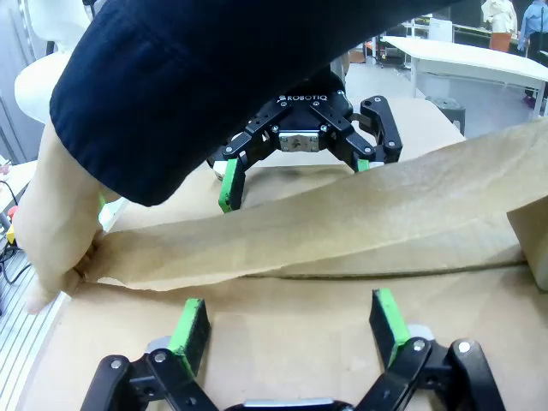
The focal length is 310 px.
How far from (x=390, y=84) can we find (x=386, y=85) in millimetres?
75

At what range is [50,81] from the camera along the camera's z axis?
406mm

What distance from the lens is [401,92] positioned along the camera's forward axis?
3.266 meters

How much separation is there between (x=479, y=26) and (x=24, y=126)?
7.525 m

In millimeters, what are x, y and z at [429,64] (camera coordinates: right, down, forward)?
(721, -688, 1200)

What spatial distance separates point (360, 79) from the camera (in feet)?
12.442

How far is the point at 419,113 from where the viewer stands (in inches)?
23.86

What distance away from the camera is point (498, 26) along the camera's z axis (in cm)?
362.5

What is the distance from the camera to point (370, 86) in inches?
138.64

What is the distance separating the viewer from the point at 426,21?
3915mm

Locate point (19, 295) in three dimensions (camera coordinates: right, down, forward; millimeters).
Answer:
(-550, 180, 485)

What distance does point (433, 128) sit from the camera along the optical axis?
1.793 feet

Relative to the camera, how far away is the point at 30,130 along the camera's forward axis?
2546mm

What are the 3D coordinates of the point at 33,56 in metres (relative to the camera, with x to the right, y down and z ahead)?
(-2.317, -1.506, 2.036)
